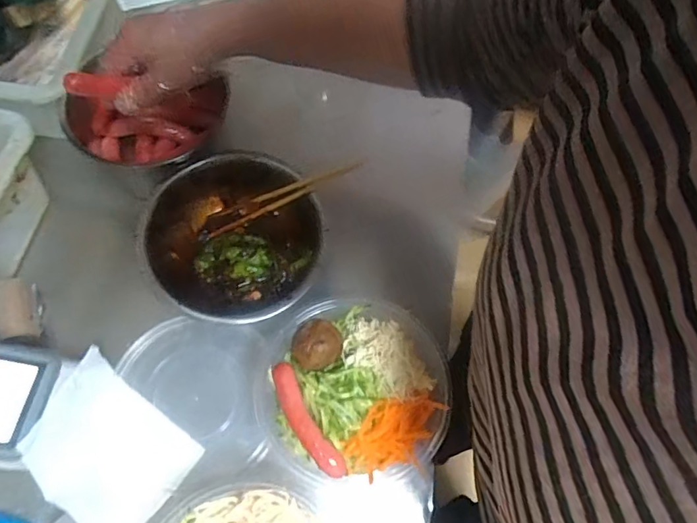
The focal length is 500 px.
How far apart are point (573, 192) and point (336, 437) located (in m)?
0.27

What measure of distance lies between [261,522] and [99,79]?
395mm

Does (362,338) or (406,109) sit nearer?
(362,338)

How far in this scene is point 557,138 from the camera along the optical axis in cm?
28.5

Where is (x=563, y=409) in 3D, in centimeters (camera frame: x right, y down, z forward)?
(10.0, 6.9, 23.4)

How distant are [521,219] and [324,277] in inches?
11.58

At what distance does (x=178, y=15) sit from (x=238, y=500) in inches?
15.82

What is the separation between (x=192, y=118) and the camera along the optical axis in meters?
0.60

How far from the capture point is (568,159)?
272mm

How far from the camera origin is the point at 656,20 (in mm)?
231

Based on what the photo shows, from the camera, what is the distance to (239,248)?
0.53m

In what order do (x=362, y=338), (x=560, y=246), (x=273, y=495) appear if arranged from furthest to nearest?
(x=362, y=338), (x=273, y=495), (x=560, y=246)

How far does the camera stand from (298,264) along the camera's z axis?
52.6 cm

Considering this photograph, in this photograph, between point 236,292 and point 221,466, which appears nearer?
point 221,466

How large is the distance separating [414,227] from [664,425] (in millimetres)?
656

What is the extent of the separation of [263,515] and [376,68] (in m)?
0.38

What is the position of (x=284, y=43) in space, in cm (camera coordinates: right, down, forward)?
(-5.5, -19.0, 43.7)

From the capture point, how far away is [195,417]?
19.08 inches

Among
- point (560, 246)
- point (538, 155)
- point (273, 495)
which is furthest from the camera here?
point (273, 495)

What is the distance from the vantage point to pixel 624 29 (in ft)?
0.80

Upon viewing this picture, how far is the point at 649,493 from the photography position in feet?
0.64

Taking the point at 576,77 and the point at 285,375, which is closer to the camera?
the point at 576,77

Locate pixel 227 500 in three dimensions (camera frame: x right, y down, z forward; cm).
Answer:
(-9.8, 19.4, 40.7)
